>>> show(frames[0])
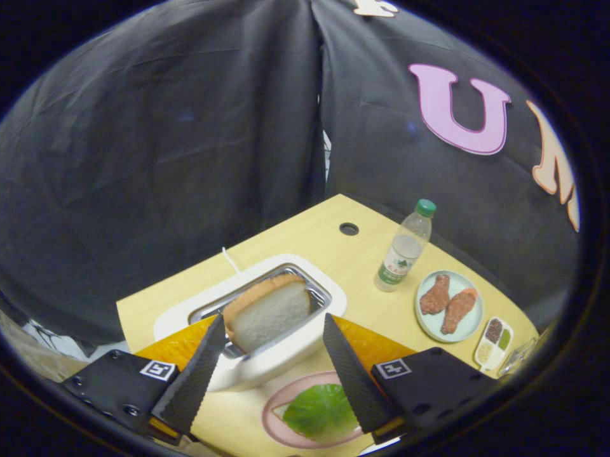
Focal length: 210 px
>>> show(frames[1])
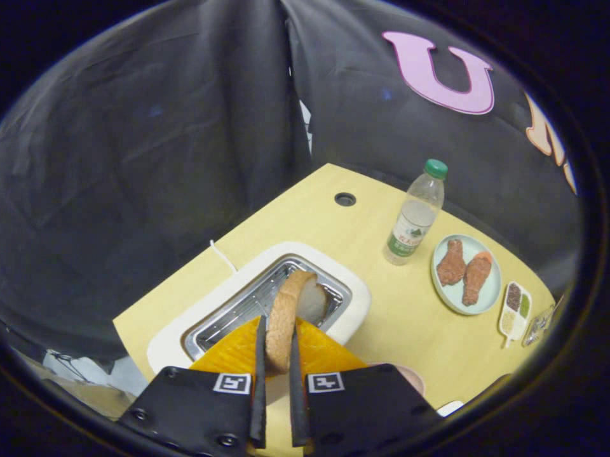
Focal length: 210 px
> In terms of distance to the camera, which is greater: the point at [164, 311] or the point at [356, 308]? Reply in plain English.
For the point at [164, 311] versus the point at [356, 308], the deeper object is the point at [164, 311].
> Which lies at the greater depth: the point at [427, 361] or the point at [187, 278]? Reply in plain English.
Between the point at [187, 278] and the point at [427, 361], the one that lies farther from the camera is the point at [187, 278].
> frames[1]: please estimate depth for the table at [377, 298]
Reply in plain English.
The table at [377, 298] has a depth from the camera of 33.3 cm.
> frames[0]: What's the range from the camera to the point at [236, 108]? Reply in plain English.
The depth of the point at [236, 108] is 48.9 cm.
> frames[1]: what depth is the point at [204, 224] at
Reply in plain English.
In camera coordinates, the point at [204, 224] has a depth of 59.0 cm.
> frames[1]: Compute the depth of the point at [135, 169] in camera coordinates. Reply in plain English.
The distance from the camera to the point at [135, 169] is 36.0 cm.
